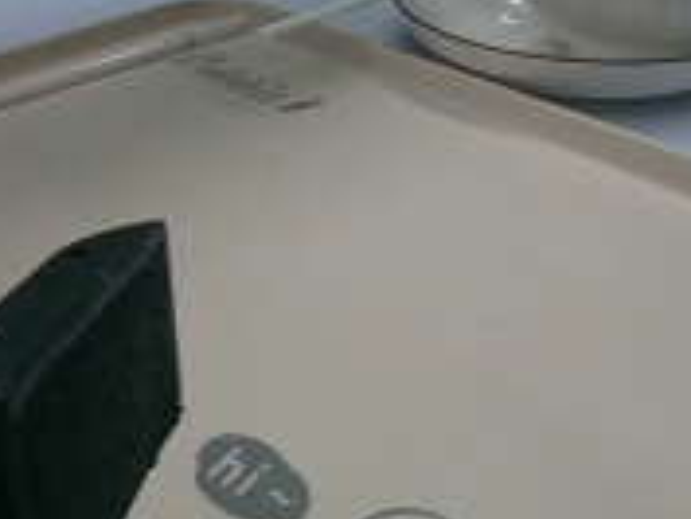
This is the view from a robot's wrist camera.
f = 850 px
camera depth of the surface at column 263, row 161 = 32 centimeters.
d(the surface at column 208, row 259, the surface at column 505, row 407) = 11 centimeters.
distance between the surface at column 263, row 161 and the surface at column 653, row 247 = 14 centimeters.
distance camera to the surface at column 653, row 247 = 26 centimeters.
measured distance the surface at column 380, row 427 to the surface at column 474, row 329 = 4 centimeters.
